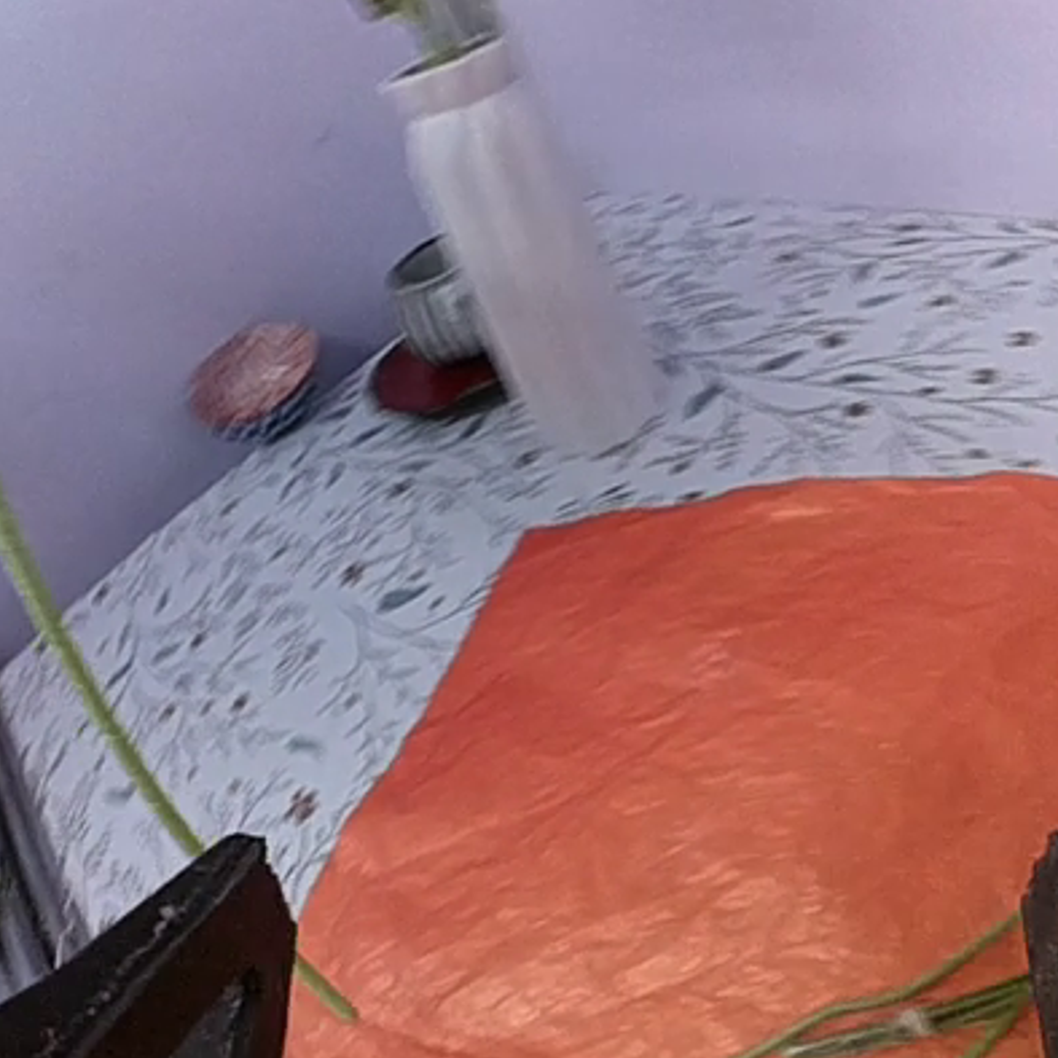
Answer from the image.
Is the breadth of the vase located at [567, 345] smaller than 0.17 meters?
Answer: yes
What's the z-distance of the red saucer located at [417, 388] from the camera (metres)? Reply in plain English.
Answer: Seen from the camera, the red saucer located at [417, 388] lies at a depth of 0.653 meters.
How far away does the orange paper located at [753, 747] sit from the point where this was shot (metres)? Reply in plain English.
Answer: The orange paper located at [753, 747] is at a depth of 0.326 meters.
